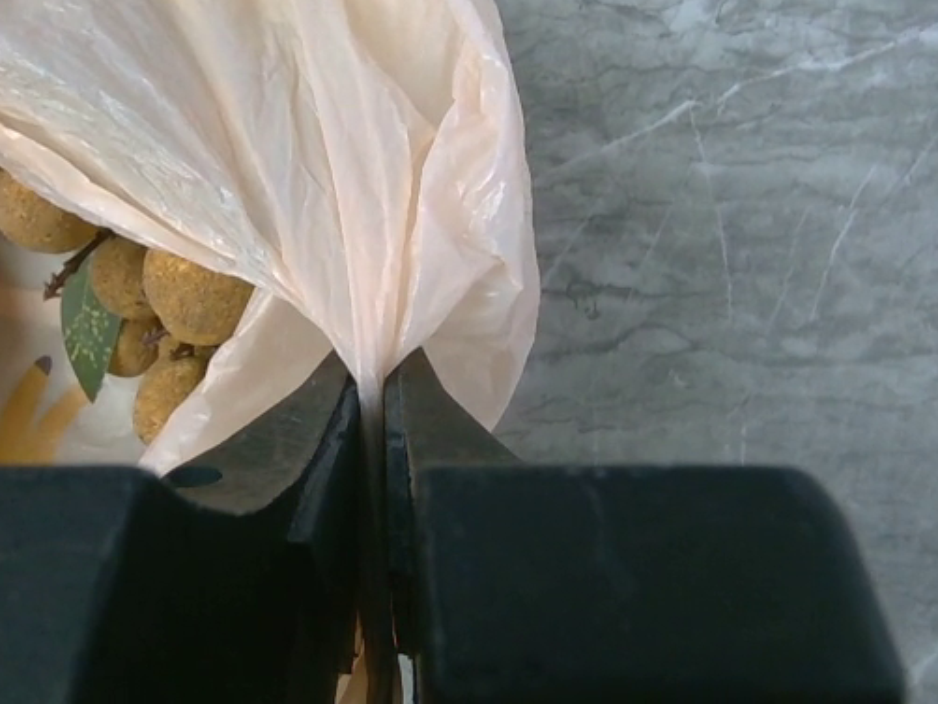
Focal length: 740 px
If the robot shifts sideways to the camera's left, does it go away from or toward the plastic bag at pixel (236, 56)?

toward

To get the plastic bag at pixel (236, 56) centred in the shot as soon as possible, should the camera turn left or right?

left

